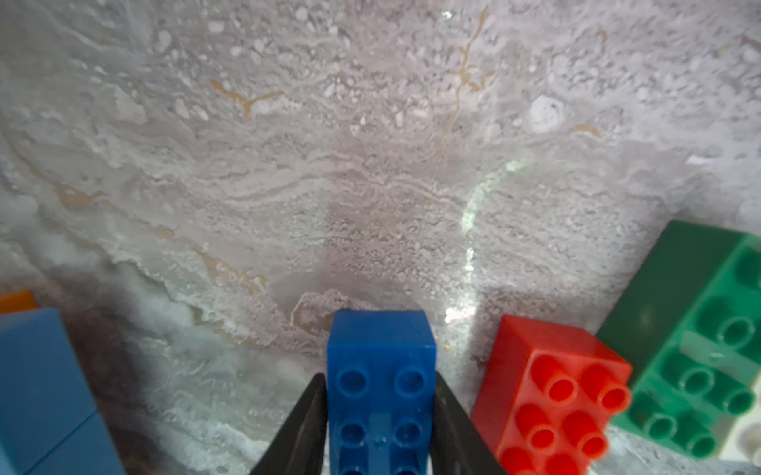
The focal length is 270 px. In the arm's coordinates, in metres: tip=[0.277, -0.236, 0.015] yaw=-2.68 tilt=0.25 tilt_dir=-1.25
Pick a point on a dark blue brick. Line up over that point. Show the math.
Dark blue brick: at (381, 353)
Where the gripper would land: (378, 384)
Error right in the picture ≈ 0.001 m
Error up in the picture ≈ 0.022 m
Picture right, in the arm's axes = (cos(yaw), sin(yaw)) = (cos(-2.68), sin(-2.68)) = (-0.895, -0.445)
Picture up, in the arm's axes = (-sin(yaw), cos(yaw)) = (0.445, -0.895)
Move = error right × picture right + error up × picture up = 0.001 × (-0.895, -0.445) + 0.022 × (0.445, -0.895) = (0.009, -0.020) m
Goal = tip + move = (0.277, -0.236) + (0.009, -0.020) = (0.286, -0.256) m
Length of the move = √(0.009² + (-0.020)²) = 0.022 m
Lined up before the move (within 0.02 m)? 0.022 ≥ 0.02, so no
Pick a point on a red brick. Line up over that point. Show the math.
Red brick: at (552, 394)
Where the gripper would land: (378, 384)
Error right in the picture ≈ 0.051 m
Error up in the picture ≈ 0.008 m (measured in the arm's xy plane; from this camera angle, the point appears below the landing spot)
Picture right, in the arm's axes = (cos(yaw), sin(yaw)) = (cos(-2.68), sin(-2.68)) = (-0.895, -0.445)
Picture up, in the arm's axes = (-sin(yaw), cos(yaw)) = (0.445, -0.895)
Move = error right × picture right + error up × picture up = 0.051 × (-0.895, -0.445) + 0.008 × (0.445, -0.895) = (-0.042, -0.030) m
Goal = tip + move = (0.277, -0.236) + (-0.042, -0.030) = (0.235, -0.266) m
Length of the move = √((-0.042)² + (-0.030)²) = 0.052 m
Lined up before the move (within 0.02 m)? 0.052 ≥ 0.02, so no
